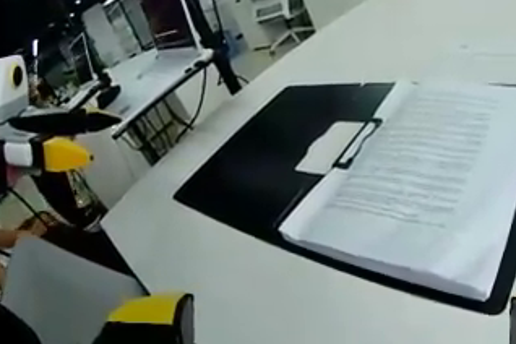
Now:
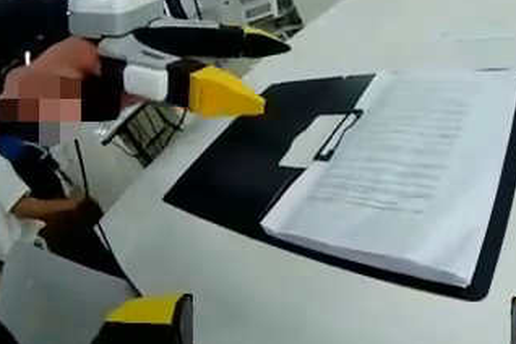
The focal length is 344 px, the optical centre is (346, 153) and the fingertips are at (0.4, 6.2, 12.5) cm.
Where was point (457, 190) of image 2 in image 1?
[477, 205]
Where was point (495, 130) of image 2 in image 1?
[514, 146]
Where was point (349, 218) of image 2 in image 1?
[369, 228]
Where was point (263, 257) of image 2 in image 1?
[278, 262]
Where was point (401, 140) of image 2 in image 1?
[421, 152]
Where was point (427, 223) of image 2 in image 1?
[448, 236]
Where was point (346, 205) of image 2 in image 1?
[366, 215]
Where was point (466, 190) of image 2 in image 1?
[486, 205]
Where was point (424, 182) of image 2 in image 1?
[444, 196]
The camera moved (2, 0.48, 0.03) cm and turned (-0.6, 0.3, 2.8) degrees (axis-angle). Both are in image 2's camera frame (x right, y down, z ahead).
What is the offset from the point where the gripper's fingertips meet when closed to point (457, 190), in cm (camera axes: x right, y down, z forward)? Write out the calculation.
In image 1: (477, 205)
Lens distortion: too large to triangulate
Estimated depth ≈ 28.5 cm
Right of the camera ≈ 9.6 cm
Down from the camera ≈ 3.2 cm
Offset = (right, down, depth) - fingertips = (9.6, 3.2, 28.5) - (0.4, 6.2, 12.5) = (9.2, -3.0, 16.0) cm
Between the fingers? no
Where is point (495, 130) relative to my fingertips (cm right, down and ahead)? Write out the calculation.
In image 1: (514, 146)
Lens distortion: too large to triangulate
Estimated depth ≈ 33.2 cm
Right of the camera ≈ 15.5 cm
Down from the camera ≈ -2.4 cm
Offset = (right, down, depth) - fingertips = (15.5, -2.4, 33.2) - (0.4, 6.2, 12.5) = (15.1, -8.6, 20.7) cm
Between the fingers? no
